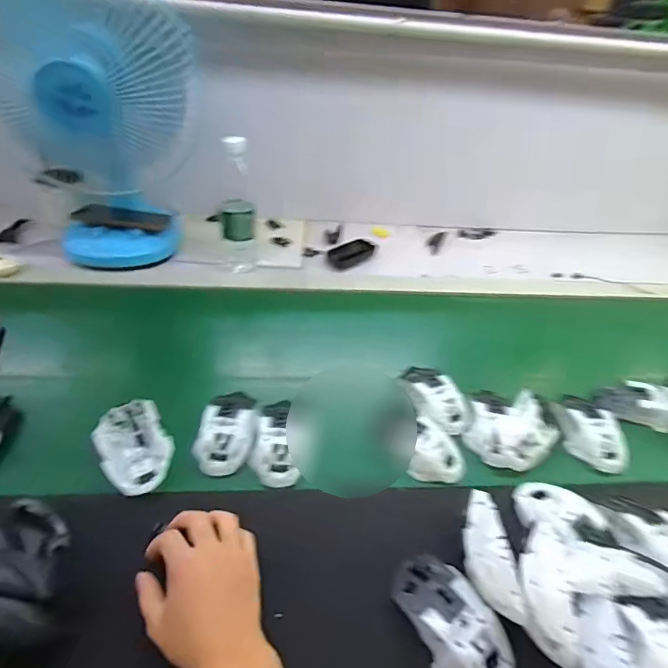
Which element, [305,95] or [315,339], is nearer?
[315,339]

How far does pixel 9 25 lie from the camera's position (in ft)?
2.325

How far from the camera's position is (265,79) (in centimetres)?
74.0

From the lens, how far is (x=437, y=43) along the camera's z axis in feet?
2.448

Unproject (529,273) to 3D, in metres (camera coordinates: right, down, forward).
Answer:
(0.406, -0.125, 0.915)

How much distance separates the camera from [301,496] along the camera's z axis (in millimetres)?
518

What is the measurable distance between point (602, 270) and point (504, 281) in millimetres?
244

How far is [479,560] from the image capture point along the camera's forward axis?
15.49 inches

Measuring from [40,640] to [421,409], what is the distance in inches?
17.91

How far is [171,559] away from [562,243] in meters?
1.010

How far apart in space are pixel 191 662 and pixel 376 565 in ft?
0.787

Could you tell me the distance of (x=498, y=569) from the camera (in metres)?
0.383

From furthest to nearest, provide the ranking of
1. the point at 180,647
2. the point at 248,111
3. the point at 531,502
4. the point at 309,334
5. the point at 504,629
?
the point at 248,111, the point at 309,334, the point at 531,502, the point at 504,629, the point at 180,647

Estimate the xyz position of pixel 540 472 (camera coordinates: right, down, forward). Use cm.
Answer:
(25.4, 17.0, 54.3)

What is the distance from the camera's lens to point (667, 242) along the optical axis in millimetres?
1060

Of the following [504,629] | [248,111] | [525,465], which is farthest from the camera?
[248,111]

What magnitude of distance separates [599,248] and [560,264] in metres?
0.154

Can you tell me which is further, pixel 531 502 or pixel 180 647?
pixel 531 502

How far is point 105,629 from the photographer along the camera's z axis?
365mm

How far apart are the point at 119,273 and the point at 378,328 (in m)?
0.451

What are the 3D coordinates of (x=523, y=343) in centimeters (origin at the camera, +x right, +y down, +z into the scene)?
(34.8, 1.7, 81.1)

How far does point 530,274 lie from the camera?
0.912 metres

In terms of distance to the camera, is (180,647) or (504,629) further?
(504,629)
